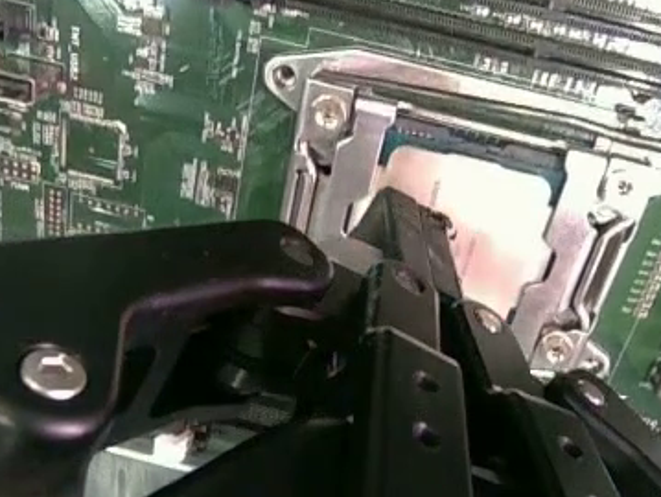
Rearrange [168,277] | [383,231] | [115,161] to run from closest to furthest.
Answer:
[168,277], [383,231], [115,161]

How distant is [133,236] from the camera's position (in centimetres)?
9.7

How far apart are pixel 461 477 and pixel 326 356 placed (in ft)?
0.134

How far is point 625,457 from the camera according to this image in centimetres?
10.4

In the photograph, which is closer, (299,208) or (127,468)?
(299,208)

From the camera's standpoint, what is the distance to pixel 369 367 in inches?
3.66

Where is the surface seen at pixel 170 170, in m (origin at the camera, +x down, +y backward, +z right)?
(-0.020, -0.189, -0.041)

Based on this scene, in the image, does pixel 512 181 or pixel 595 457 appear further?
pixel 512 181

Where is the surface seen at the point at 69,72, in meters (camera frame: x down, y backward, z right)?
(-0.043, -0.182, -0.064)

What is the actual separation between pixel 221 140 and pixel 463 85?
6.0cm

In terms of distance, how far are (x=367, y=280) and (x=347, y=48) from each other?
0.225 feet

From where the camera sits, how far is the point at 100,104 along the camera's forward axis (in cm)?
18.4

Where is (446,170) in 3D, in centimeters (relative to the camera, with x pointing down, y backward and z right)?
(-1.8, -17.0, 2.7)

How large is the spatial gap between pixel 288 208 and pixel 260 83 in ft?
0.101

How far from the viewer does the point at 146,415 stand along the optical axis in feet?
0.320

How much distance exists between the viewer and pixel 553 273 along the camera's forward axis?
0.178 m

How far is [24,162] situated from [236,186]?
5.7 centimetres

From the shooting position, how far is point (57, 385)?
0.070 meters

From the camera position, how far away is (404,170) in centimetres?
17.1

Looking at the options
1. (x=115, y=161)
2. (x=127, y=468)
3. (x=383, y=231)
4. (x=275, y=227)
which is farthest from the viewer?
(x=127, y=468)

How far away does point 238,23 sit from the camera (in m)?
0.171

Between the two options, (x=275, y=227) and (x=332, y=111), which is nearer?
(x=275, y=227)

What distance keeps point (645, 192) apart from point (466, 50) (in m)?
0.054
